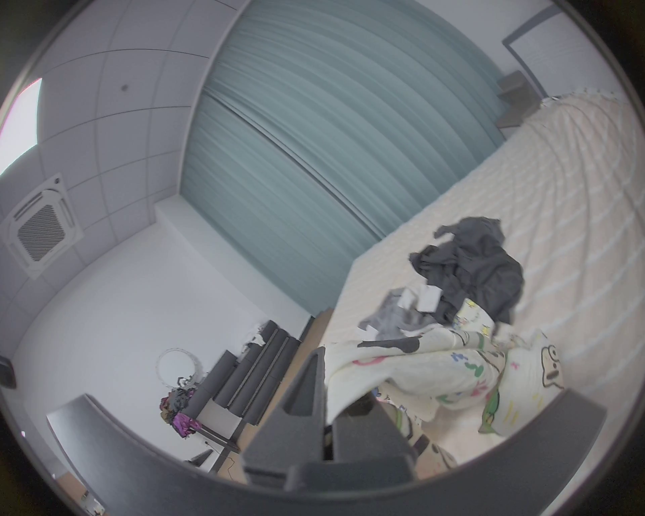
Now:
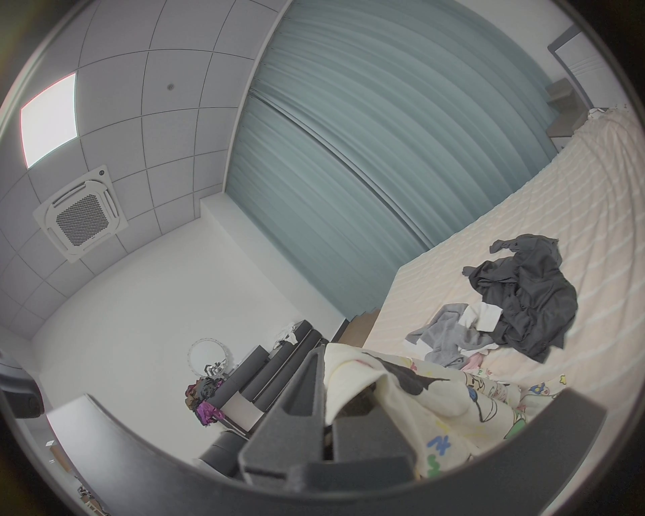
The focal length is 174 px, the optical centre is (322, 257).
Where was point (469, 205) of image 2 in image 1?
[418, 198]
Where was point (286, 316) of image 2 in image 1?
[251, 319]
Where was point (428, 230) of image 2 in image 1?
[381, 224]
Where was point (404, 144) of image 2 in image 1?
[353, 140]
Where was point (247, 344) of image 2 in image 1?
[214, 351]
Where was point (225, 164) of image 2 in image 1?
[180, 165]
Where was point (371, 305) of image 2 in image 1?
[333, 299]
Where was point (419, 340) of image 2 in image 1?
[369, 326]
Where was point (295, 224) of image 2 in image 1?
[252, 224]
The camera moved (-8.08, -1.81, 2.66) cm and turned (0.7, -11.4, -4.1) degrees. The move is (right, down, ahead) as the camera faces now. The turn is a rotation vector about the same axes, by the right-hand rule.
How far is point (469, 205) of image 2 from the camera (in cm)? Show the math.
Match in image 1: (418, 198)
Lens distortion: too large to triangulate
Depth by eye ≈ 104.3 cm
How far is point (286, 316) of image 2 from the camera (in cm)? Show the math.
Match in image 1: (251, 319)
Lens distortion: small
Without the rotation = (251, 319) rotated by (-0.7, 11.4, 4.1) degrees = (285, 314)
Parallax in y = 314 - 316 = -2 px, too small to triangulate
Depth by eye ≈ 243.0 cm
